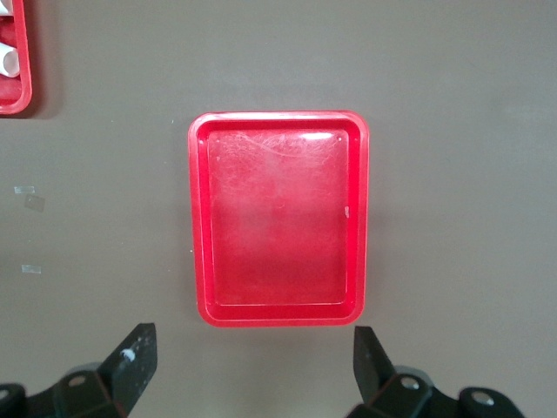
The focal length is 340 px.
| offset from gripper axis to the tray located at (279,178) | 0.5 inches right / 2.7 inches up |
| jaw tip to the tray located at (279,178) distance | 15.1 inches |
